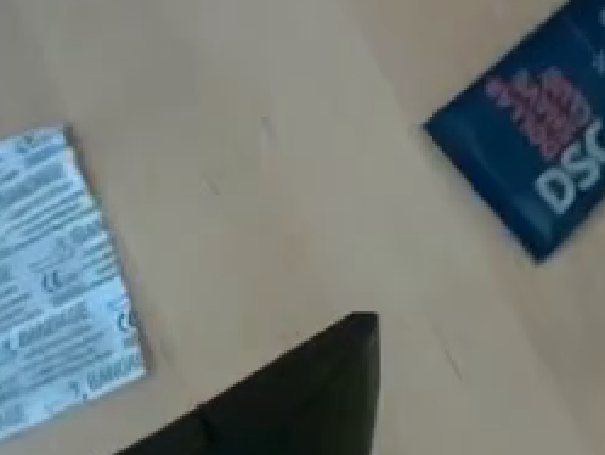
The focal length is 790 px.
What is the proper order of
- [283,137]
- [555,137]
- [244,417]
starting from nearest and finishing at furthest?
[244,417], [555,137], [283,137]

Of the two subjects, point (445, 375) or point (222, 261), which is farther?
point (222, 261)

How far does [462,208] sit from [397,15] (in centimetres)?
5.4

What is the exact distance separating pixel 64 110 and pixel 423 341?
133 millimetres

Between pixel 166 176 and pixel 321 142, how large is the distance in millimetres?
51

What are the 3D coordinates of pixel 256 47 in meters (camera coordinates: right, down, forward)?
(-0.012, -0.050, 0.227)

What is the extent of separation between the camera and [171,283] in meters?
0.241

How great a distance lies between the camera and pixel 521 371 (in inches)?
7.48

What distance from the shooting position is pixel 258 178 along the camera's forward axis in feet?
0.743

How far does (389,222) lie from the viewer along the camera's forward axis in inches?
8.16

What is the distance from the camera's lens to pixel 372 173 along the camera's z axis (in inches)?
8.26

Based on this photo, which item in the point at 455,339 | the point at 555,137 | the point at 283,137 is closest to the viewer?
the point at 555,137

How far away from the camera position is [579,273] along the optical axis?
18.3 cm

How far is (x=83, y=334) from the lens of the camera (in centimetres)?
25.5

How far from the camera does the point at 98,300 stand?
0.253m

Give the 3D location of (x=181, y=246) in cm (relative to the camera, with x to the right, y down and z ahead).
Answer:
(-3.3, 0.6, 23.9)

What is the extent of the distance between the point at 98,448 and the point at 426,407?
105 millimetres

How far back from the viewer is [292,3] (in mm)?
221

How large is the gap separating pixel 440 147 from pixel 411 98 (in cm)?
1.6

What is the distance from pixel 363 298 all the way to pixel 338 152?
0.040 m

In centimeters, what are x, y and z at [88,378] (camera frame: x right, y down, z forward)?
(-6.1, 4.5, 25.3)

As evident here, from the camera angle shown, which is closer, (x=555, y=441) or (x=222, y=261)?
(x=555, y=441)

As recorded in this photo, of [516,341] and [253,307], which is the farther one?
[253,307]
